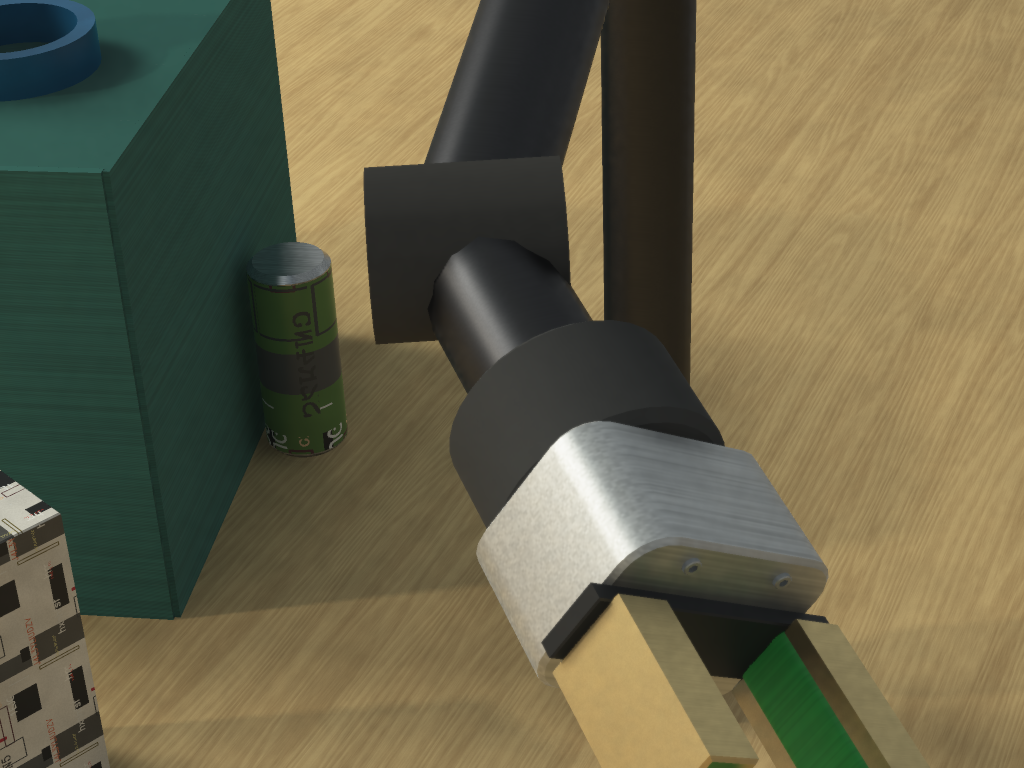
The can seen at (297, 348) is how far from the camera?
Close to 125.3 centimeters.
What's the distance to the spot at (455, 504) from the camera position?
Looks like 124.8 centimeters.
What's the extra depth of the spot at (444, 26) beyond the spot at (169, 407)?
The spot at (444, 26) sits 80.7 centimeters further back.
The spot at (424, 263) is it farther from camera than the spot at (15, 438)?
No.
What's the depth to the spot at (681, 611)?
Roughly 50.2 centimeters from the viewpoint.
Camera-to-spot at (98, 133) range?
Looks like 105.3 centimeters.
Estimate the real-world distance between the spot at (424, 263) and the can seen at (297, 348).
Roughly 67.0 centimeters.
